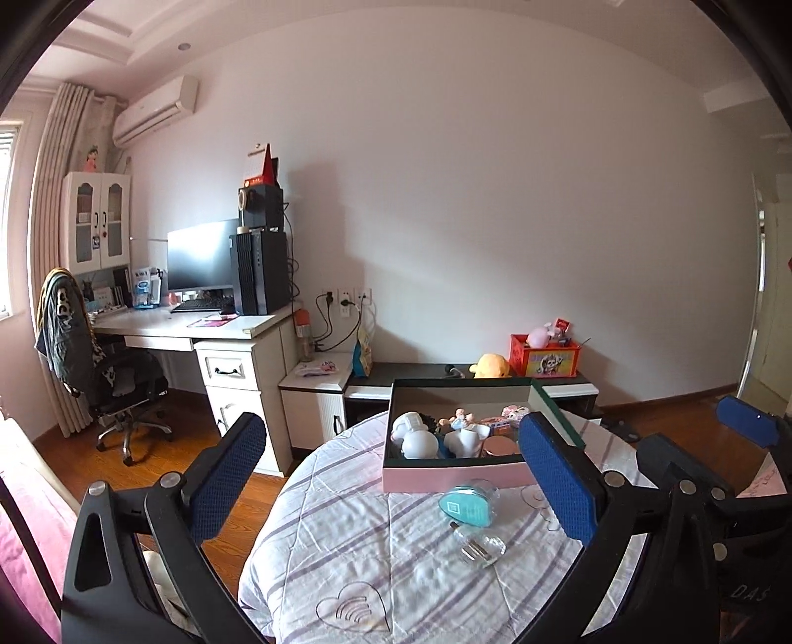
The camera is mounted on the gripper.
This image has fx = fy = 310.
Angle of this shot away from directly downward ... 74°
